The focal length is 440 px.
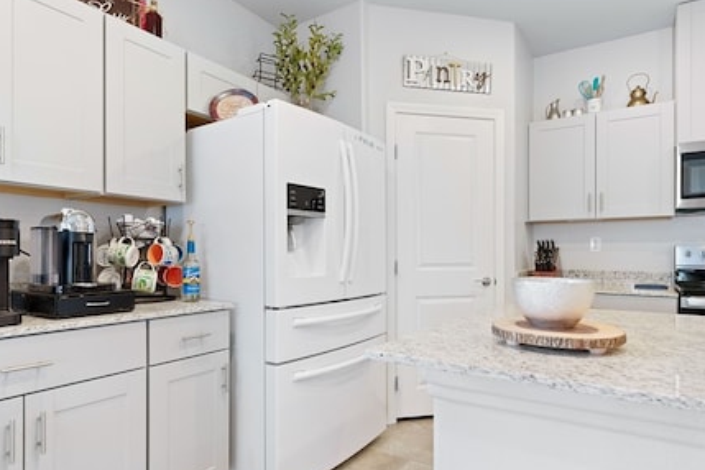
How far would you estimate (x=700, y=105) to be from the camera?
291 cm

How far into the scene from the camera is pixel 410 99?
308 cm

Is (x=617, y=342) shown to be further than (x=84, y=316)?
No

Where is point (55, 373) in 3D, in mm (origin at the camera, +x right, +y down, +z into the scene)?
(-980, 462, 1459)

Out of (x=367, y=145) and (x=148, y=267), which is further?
(x=367, y=145)

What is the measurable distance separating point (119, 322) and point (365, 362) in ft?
4.44

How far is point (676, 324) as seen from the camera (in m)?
1.25

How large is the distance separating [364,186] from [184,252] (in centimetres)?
102

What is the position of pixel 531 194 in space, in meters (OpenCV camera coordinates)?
(1.45, -0.32, 3.56)

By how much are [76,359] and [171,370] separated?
38 centimetres

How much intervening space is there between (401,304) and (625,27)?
2.64 meters

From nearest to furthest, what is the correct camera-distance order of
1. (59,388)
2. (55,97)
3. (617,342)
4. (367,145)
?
(617,342) → (59,388) → (55,97) → (367,145)

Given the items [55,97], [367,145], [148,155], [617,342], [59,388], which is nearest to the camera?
[617,342]

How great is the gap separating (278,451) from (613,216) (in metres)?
2.79

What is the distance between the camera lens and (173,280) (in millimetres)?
2117

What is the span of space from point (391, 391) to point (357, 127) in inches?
70.5

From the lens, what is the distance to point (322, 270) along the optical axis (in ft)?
7.30

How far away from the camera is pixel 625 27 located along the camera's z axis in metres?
3.30

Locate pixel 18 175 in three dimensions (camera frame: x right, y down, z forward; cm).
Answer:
(-123, -22, 168)

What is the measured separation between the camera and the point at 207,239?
224cm

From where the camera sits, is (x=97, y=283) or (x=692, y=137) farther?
(x=692, y=137)

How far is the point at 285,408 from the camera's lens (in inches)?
77.9

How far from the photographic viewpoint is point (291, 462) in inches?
78.3
